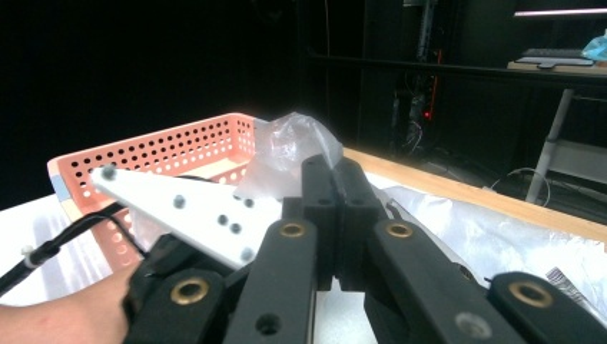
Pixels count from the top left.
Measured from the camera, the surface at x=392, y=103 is 1.7 m away.
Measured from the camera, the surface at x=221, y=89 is 1.3 m away.
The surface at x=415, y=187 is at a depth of 0.5 m.
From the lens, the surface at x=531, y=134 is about 1.5 m away.
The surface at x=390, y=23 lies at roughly 1.5 m from the camera.
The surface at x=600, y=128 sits 1.2 m from the camera.
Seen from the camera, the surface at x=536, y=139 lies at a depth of 1.5 m.
